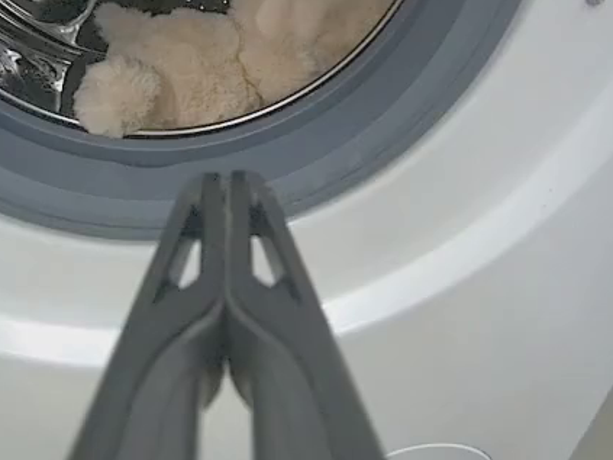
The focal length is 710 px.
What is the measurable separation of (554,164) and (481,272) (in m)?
0.071

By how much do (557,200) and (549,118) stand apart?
44mm

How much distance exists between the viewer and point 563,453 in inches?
21.78

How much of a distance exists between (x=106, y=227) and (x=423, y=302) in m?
0.182

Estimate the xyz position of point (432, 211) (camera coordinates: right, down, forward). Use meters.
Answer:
(0.068, -0.011, 0.402)

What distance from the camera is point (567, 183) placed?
38.1 centimetres

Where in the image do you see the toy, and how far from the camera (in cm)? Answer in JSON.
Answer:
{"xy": [235, 47], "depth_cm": 49.6}

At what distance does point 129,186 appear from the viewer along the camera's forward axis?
1.269 feet

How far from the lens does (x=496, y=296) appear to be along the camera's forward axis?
423 millimetres

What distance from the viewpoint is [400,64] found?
0.363 m

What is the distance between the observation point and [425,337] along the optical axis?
43.8 cm

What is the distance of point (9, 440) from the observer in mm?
445

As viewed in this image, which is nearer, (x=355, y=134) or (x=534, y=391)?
(x=355, y=134)

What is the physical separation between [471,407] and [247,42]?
0.957 feet

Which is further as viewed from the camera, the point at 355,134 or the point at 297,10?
the point at 297,10

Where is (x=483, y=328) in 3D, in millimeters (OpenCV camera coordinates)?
(103, 58, 441)

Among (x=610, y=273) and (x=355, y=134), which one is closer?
(x=355, y=134)

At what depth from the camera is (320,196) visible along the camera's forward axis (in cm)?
37.9
